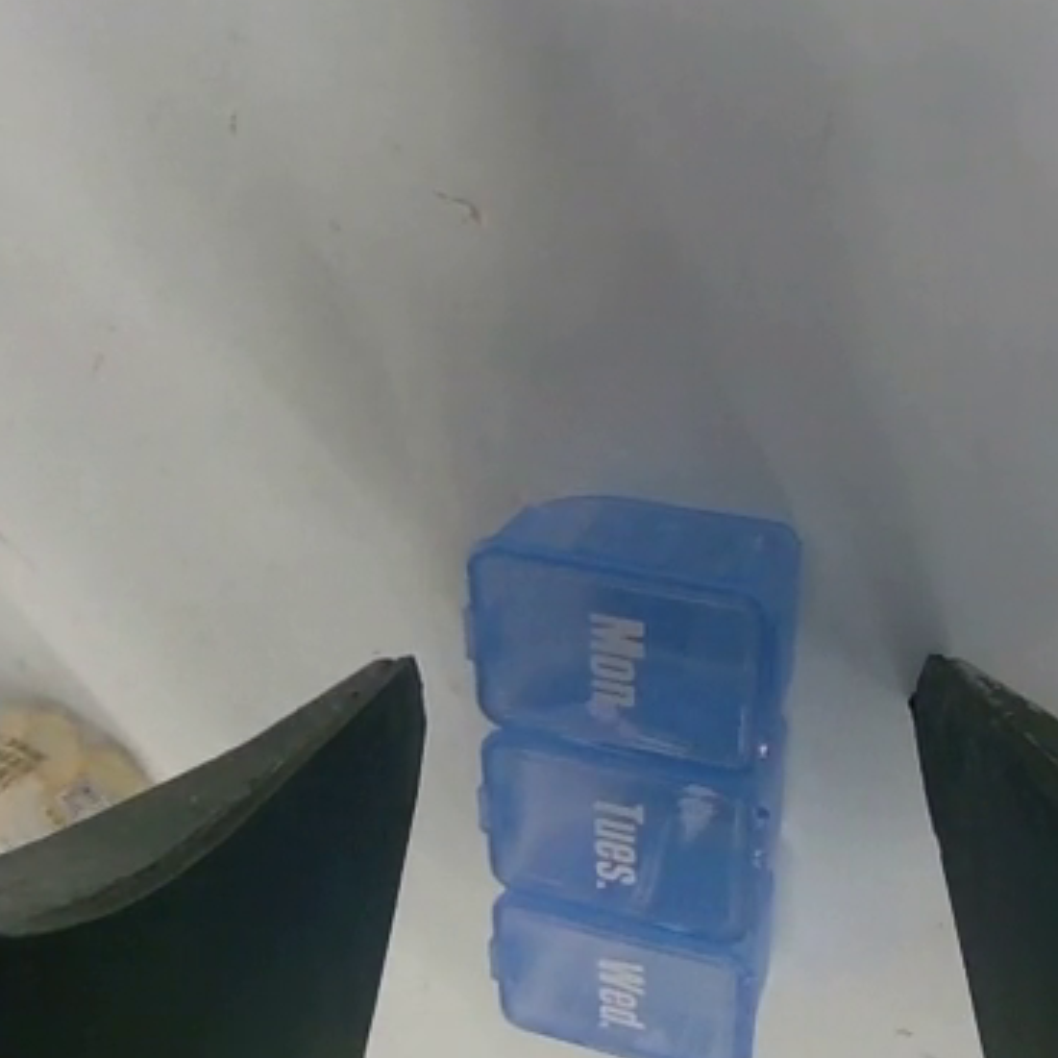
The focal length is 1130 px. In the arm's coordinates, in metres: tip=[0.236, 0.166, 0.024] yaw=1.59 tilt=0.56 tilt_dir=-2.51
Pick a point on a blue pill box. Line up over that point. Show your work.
Blue pill box: pixel (629, 624)
Spot straight below the gripper: (669, 688)
Error right in the picture ~ -0.001 m
Error up in the picture ~ 0.015 m
Picture right, in the arm's axes = (cos(yaw), sin(yaw)) = (cos(1.59), sin(1.59)) = (-0.019, 1.000)
Picture up, in the arm's axes = (-sin(yaw), cos(yaw)) = (-1.000, -0.019)
Move = error right * picture right + error up * picture up = -0.001 * (-0.019, 1.000) + 0.015 * (-1.000, -0.019) = (-0.015, -0.001) m
New position = tip + move = (0.236, 0.166) + (-0.015, -0.001) = (0.221, 0.165) m
Length of the move = sqrt((-0.015)**2 + (-0.001)**2) = 0.015 m
Lined up before moving (within 0.02 m)? 0.015 < 0.02, so yes
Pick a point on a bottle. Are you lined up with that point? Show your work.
Bottle: pixel (21, 776)
Spot straight below the gripper: (669, 688)
Error right in the picture ~ -0.121 m
Error up in the picture ~ -0.038 m
Picture right, in the arm's axes = (cos(yaw), sin(yaw)) = (cos(1.59), sin(1.59)) = (-0.019, 1.000)
Picture up, in the arm's axes = (-sin(yaw), cos(yaw)) = (-1.000, -0.019)
Move = error right * picture right + error up * picture up = -0.121 * (-0.019, 1.000) + (-0.038) * (-1.000, -0.019) = (0.040, -0.120) m
New position = tip + move = (0.236, 0.166) + (0.040, -0.120) = (0.276, 0.046) m
Length of the move = sqrt(0.040**2 + (-0.120)**2) = 0.126 m
Lined up (within 0.02 m)? 0.126 >= 0.02, so no
